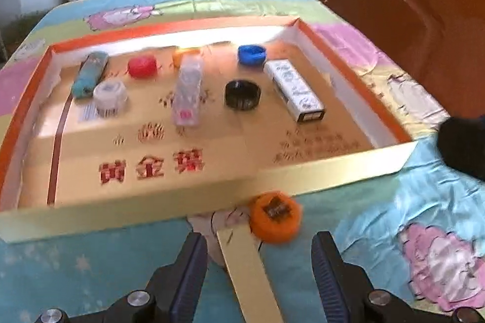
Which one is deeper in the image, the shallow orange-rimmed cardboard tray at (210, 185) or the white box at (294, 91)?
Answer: The white box
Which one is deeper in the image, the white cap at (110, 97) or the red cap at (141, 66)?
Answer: The red cap
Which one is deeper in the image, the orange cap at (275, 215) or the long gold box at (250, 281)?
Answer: The orange cap
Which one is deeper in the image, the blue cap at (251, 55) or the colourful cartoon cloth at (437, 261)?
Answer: The blue cap
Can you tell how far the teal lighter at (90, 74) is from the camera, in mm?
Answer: 251 mm
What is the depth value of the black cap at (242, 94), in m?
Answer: 0.244 m
